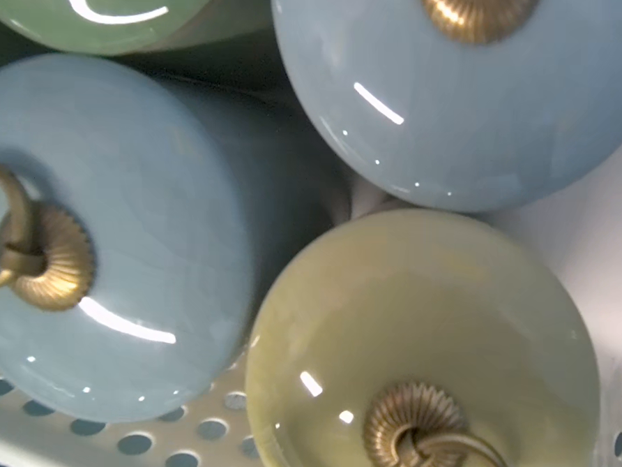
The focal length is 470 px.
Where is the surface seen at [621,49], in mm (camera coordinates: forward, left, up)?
(75, -55, 31)

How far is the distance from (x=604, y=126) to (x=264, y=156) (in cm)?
7.7

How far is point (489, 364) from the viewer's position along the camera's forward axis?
88 mm

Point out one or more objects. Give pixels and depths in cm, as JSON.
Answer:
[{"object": "blue canister", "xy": [81, 241], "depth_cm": 10.9}, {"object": "yellow tea canister", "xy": [413, 328], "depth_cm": 9.2}]

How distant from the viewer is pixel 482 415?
0.288 feet

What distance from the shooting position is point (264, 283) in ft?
0.373

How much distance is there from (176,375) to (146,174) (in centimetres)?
4.2

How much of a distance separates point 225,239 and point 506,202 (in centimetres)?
6.0

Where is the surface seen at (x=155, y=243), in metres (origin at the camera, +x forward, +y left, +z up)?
(0.109, 0.030, -0.002)

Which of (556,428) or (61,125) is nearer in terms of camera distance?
(556,428)

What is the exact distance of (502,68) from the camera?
0.270 ft

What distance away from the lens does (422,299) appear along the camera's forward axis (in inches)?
3.64

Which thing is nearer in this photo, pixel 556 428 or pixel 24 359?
pixel 556 428

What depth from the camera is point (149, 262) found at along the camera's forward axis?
0.110 m

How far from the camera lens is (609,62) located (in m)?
0.076

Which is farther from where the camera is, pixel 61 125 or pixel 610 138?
pixel 61 125

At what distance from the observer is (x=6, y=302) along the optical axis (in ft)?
0.401

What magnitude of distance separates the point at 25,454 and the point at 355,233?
0.105 m
